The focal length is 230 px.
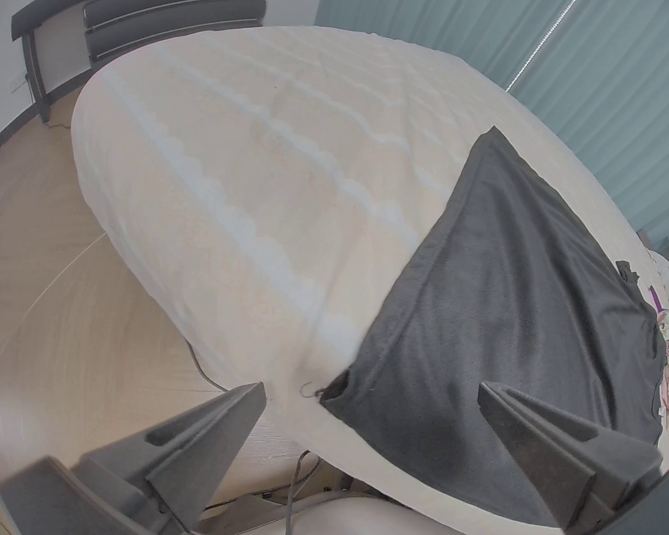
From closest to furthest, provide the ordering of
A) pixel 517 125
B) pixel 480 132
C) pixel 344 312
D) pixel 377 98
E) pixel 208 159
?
pixel 344 312, pixel 208 159, pixel 377 98, pixel 480 132, pixel 517 125

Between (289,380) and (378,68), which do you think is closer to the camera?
(289,380)

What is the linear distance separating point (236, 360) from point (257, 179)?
10.6 centimetres

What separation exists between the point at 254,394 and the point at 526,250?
0.229 m

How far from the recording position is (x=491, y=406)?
6.7 centimetres

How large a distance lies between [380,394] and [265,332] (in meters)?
0.063

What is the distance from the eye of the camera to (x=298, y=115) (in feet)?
0.597

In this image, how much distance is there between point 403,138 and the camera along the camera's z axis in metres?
0.201

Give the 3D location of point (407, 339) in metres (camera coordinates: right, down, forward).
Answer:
(0.038, 0.038, 0.114)

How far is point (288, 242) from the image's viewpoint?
0.126 metres

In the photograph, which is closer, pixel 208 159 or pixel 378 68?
pixel 208 159

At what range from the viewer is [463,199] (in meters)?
0.177

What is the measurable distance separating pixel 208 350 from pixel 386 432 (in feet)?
0.332

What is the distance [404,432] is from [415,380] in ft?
0.089

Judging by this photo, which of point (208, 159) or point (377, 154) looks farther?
point (377, 154)

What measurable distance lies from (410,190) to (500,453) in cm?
18.9

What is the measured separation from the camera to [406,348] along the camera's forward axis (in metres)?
0.112

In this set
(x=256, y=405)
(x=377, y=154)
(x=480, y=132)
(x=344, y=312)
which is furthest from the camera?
(x=480, y=132)

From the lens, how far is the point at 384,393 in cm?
10.2

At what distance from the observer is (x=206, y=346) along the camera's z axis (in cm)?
11.6

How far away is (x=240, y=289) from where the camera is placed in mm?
114

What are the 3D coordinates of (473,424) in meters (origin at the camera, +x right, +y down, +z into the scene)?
(0.073, 0.087, 0.097)

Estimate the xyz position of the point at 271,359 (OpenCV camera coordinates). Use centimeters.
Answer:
(-3.2, 4.4, 10.9)
